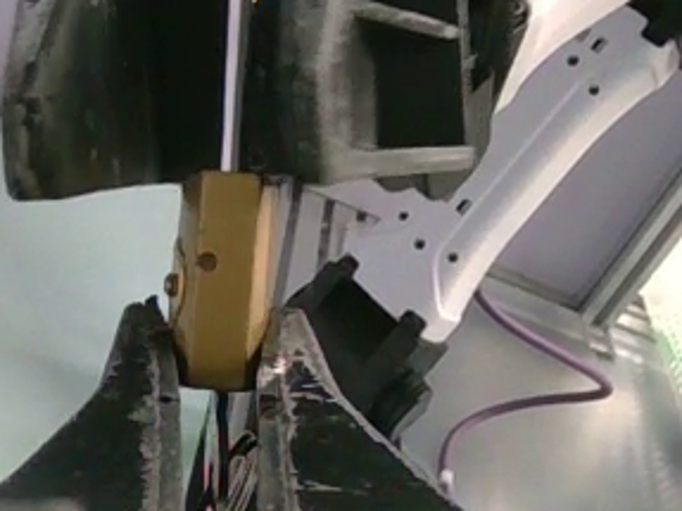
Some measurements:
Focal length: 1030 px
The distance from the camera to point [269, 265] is twelve centimetres.
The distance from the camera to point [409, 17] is fourteen centimetres.
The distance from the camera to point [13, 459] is fifty-six centimetres.
